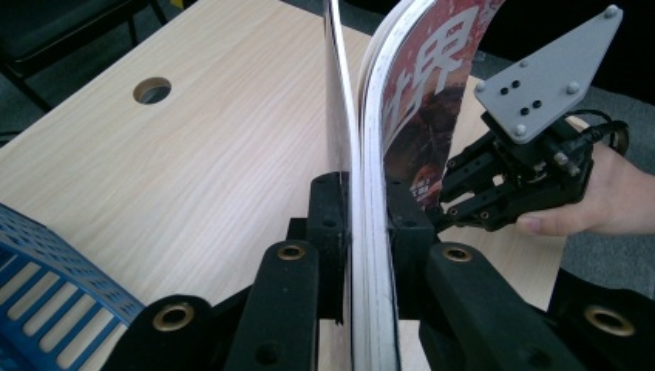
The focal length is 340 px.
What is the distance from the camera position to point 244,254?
13.13 inches

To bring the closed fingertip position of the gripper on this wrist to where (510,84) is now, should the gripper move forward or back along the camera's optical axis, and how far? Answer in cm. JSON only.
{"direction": "forward", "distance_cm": 8.8}

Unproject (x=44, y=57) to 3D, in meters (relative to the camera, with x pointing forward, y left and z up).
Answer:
(0.843, 0.718, 0.324)

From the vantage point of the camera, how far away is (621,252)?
1.005 metres

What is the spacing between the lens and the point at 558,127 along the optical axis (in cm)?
19.5

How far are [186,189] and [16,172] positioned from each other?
7.99 inches

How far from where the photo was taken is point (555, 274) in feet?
1.062

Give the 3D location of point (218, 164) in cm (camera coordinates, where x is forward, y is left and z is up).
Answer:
(38.6, 12.5, 2.4)

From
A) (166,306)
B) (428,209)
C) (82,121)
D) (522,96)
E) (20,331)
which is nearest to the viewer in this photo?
(166,306)

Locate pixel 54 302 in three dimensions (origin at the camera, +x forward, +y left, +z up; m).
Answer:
(0.312, 0.256, -0.109)

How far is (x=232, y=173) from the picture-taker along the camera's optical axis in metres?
0.379

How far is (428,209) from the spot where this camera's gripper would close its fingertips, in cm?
16.1

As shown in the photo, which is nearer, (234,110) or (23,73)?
(234,110)

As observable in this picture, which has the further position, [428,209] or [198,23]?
[198,23]

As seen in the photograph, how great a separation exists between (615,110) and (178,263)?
5.033 ft

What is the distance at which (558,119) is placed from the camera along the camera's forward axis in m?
0.198

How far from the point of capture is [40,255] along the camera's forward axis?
8.72 inches

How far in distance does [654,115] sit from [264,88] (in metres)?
1.471

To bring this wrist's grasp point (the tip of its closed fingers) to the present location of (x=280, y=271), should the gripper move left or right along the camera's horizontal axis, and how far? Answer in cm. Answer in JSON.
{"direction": "left", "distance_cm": 1.9}

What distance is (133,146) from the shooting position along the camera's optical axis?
39.9 cm

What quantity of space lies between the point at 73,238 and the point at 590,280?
122.4 cm

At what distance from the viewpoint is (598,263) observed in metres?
0.990

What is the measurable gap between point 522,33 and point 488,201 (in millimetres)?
1292

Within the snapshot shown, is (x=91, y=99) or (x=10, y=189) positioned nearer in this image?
(x=10, y=189)

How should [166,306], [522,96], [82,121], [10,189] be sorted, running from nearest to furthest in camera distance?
[166,306], [522,96], [10,189], [82,121]

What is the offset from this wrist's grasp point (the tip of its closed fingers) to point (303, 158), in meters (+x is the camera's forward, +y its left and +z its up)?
(0.276, 0.037, 0.039)

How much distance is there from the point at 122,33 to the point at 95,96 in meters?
1.333
